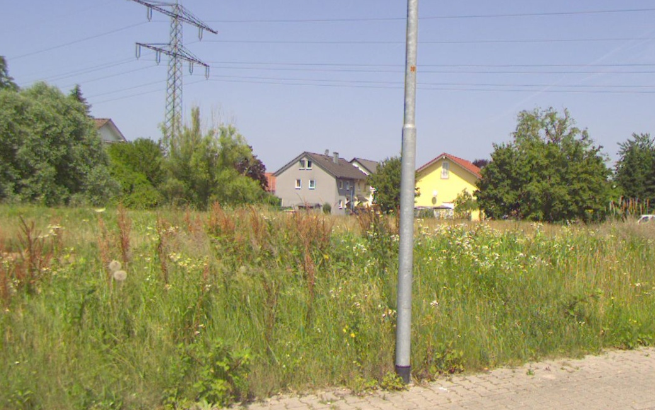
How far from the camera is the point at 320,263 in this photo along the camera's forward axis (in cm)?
723

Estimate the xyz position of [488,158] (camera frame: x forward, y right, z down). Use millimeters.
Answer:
(63804, 16827, -4614)

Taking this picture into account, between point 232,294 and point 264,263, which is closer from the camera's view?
point 232,294

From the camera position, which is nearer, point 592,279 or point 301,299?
point 301,299

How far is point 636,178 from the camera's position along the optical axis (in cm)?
7351

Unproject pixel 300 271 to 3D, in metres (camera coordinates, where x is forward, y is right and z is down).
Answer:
(6.49, -0.28, 0.67)

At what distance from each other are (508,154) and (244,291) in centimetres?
6123

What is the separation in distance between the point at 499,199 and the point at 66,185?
136ft

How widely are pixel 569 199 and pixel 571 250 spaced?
56.2 metres

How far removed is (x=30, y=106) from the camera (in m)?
40.0

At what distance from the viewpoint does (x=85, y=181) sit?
42.3 meters

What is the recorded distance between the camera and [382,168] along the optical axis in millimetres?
72025

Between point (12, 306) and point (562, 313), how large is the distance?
4977 millimetres

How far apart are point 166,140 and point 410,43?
61.0m

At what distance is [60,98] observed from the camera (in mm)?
42183

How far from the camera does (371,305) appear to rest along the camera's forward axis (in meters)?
5.75

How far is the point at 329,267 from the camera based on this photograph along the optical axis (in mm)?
6258

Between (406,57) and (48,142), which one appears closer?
(406,57)

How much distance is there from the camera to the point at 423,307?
612cm

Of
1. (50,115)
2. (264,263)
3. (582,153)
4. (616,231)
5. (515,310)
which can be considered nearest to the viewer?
(515,310)

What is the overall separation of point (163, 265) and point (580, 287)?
4.45 meters

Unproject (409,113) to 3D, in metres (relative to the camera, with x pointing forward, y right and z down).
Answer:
(4.99, 0.66, -0.71)

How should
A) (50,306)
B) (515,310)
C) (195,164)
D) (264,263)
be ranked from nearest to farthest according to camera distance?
(50,306)
(515,310)
(264,263)
(195,164)
